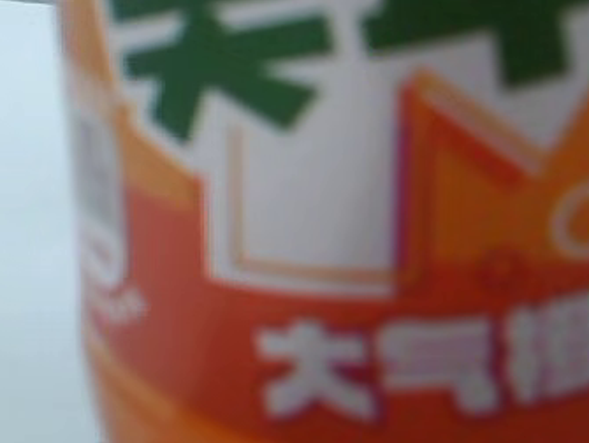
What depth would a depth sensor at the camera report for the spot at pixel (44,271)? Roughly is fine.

about 31 cm

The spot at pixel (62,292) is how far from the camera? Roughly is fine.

about 29 cm

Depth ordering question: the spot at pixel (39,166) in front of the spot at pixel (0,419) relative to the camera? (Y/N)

N

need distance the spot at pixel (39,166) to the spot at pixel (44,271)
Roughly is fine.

about 9 cm

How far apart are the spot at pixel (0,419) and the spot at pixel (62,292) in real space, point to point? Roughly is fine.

about 6 cm

